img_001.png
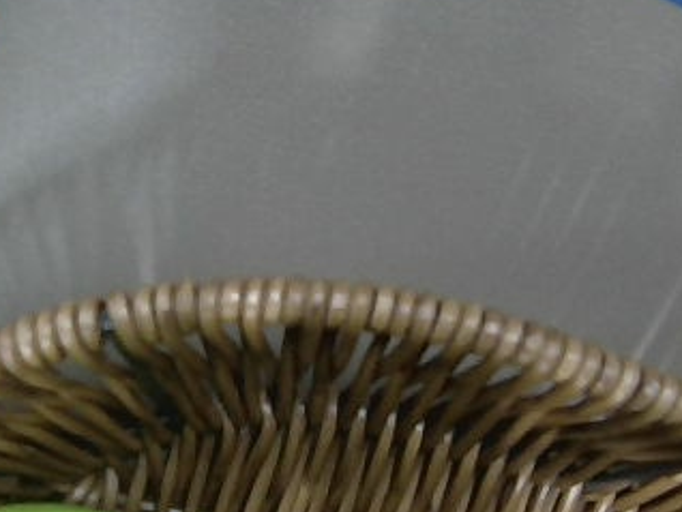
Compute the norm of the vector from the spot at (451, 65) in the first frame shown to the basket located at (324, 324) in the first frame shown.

5.8 centimeters

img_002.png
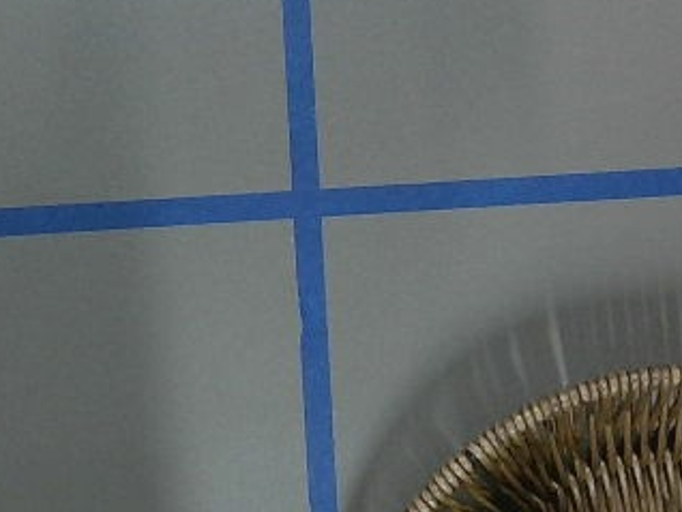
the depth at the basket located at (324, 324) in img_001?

14.7 centimeters

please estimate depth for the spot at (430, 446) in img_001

19.0 centimeters

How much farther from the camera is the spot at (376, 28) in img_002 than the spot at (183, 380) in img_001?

18.3 centimeters

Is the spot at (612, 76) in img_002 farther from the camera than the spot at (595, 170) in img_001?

yes

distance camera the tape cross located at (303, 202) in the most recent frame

35.2 centimeters

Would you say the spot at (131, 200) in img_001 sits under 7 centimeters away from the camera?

no

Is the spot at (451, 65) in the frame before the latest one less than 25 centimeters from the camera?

yes

